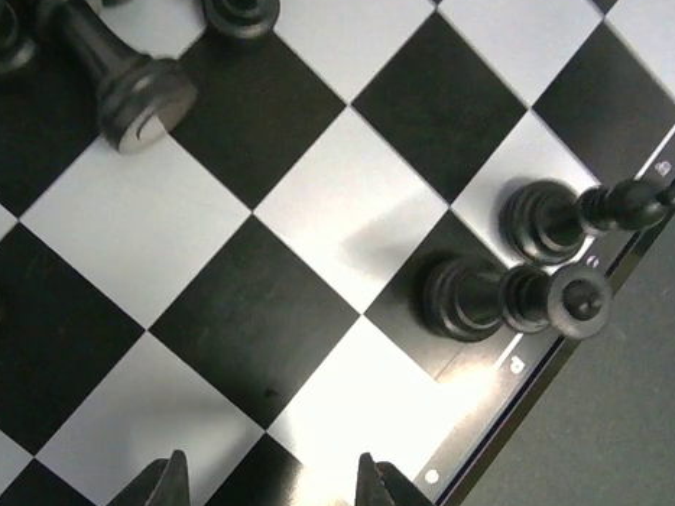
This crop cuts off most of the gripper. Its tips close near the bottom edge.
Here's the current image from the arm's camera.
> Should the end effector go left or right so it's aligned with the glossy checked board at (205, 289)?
left
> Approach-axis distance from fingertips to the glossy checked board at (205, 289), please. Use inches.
1.2in
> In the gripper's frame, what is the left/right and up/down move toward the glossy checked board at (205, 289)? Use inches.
0.6in to the left; 0.9in up
